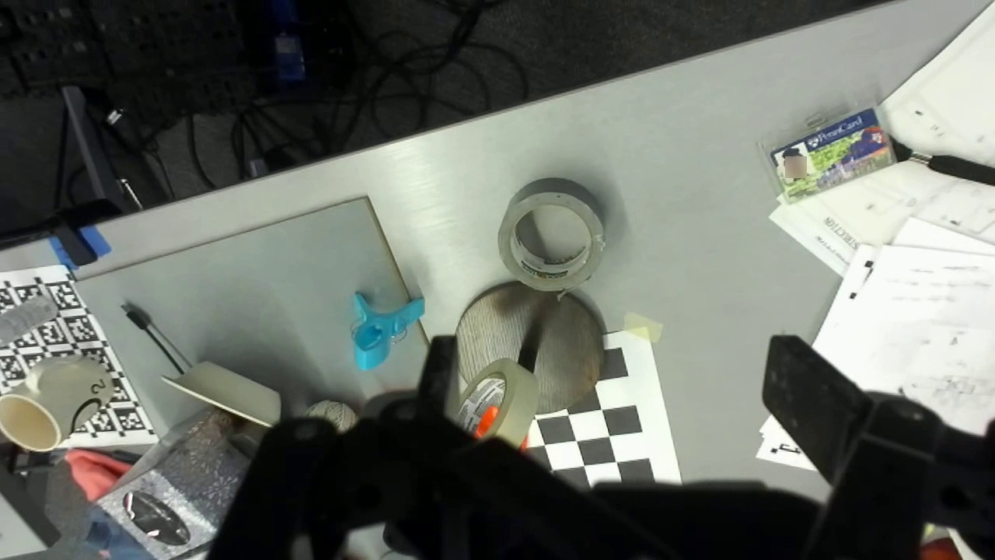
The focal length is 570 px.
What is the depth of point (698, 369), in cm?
64.3
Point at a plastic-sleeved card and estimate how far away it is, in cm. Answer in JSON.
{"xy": [844, 150], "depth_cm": 50.8}
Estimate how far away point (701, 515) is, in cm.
9.0
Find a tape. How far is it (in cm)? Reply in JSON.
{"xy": [550, 274], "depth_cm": 57.2}
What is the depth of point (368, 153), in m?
0.592
